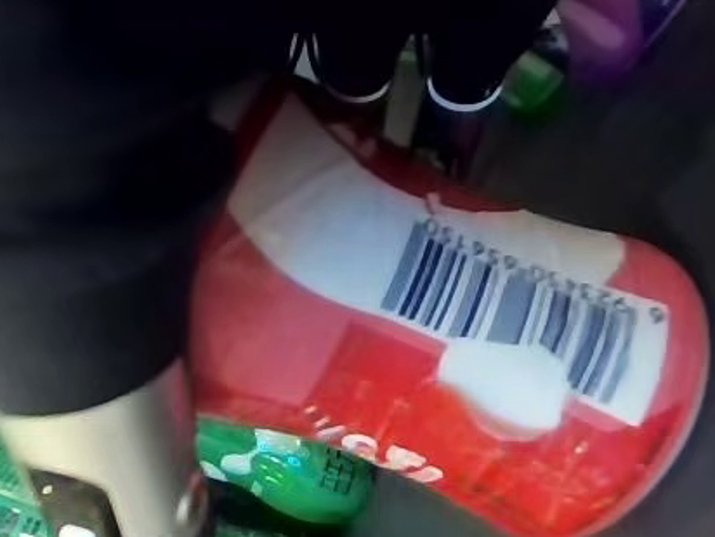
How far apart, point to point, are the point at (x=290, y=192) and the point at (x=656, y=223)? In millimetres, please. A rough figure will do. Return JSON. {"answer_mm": 94}
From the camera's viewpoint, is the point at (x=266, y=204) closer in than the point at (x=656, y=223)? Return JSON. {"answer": true}
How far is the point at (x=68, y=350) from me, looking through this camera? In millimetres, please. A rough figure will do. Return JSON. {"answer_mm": 57}
